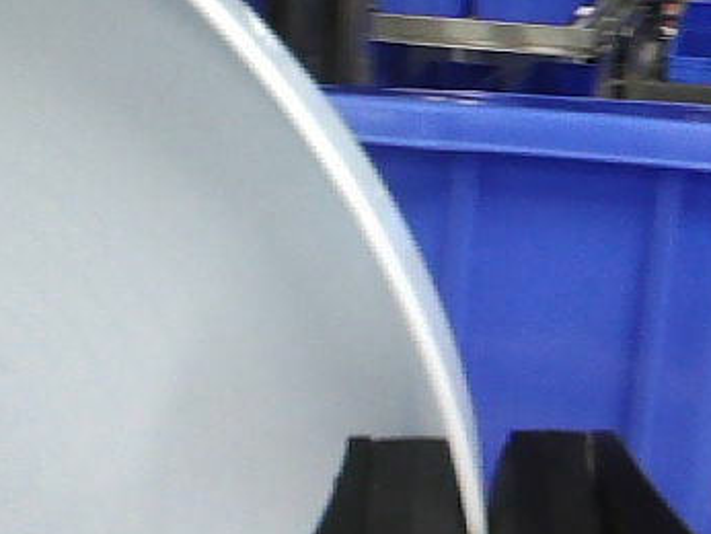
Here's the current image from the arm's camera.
[request] Which has the lower depth value, the surface at <358, 60> or the plate at pixel <64, 346>?
[reply] The plate at pixel <64, 346>
[request] How far does the camera sit from the blue bin at pixel <576, 302>? Roughly is fine.
[reply] 29 centimeters
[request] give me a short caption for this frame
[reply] A pale, round-edged object fills the left of a wrist-camera view in front of blue plastic.
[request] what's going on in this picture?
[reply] A large whitish object with a curved rim blocks the left side, with two dark gripper tips at the bottom, a blue plastic wall behind and metal framework at the top.
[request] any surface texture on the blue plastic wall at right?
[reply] Vertical ribs
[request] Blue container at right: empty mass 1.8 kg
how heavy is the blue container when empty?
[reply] The blue container has an empty mass of 1.8 kg.
